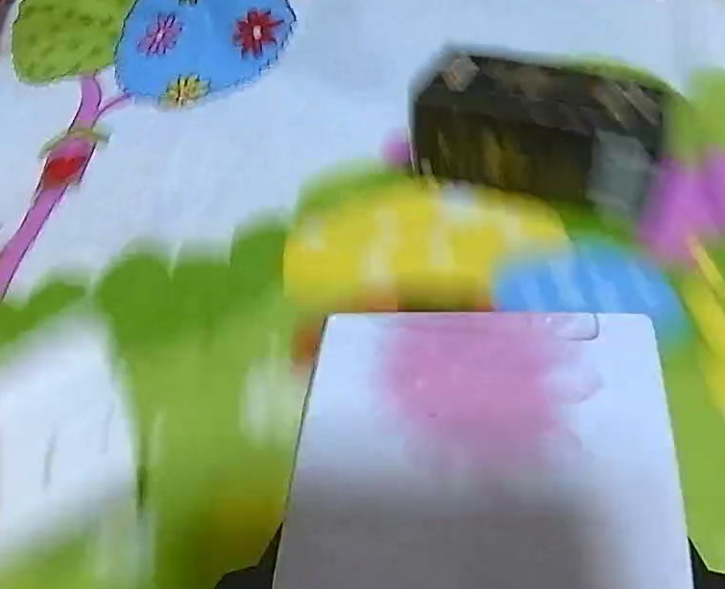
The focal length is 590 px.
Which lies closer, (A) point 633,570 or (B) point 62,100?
(A) point 633,570

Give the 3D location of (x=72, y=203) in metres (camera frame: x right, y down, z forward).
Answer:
(-0.124, -0.041, 0.230)

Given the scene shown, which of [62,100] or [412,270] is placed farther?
[62,100]

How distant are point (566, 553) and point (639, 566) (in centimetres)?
1.1

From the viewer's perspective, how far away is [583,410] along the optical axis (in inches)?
3.65

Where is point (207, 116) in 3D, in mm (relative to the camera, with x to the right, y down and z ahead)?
(-72, -80, 255)

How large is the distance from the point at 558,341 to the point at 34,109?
293 mm

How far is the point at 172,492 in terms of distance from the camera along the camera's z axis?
0.437 feet

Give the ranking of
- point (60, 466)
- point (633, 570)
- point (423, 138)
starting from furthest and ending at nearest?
point (423, 138), point (60, 466), point (633, 570)

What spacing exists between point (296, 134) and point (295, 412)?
0.431 ft

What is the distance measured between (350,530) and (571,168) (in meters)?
0.137

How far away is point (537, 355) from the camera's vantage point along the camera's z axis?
10.2 centimetres

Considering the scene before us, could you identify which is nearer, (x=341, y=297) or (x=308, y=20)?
(x=341, y=297)

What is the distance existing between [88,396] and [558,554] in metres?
0.124

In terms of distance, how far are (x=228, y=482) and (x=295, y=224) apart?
3.68 inches

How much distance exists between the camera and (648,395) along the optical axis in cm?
9.3

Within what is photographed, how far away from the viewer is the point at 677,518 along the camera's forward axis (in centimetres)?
7.7

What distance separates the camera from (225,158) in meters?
0.233

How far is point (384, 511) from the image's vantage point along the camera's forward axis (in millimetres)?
86

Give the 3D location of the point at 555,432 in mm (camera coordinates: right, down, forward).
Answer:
(31, 22, 91)

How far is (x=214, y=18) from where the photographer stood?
0.268 m

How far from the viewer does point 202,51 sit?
0.885 feet

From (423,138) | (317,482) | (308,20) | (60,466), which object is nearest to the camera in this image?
(317,482)
